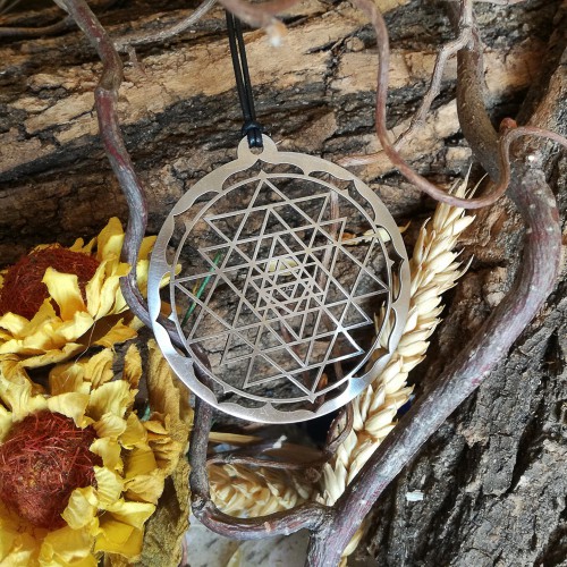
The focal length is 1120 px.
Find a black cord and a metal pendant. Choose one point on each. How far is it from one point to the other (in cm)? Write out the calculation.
Black cord: pixel (243, 82), depth ~ 19.6 cm
Metal pendant: pixel (280, 286), depth ~ 19.2 cm
Gap across the image ~ 3.6 cm
Depth gap = 19.6 - 19.2 = 0.4 cm
Distance = sqrt(gap across the image**2 + depth gap**2) = sqrt(3.6**2 + 0.4**2) = 3.6 cm
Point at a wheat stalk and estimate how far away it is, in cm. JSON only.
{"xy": [406, 353], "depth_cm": 20.1}
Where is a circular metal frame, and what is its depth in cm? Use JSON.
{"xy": [170, 264], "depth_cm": 19.9}
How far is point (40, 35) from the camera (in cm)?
21.8
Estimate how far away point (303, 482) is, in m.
0.210
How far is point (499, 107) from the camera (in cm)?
21.6
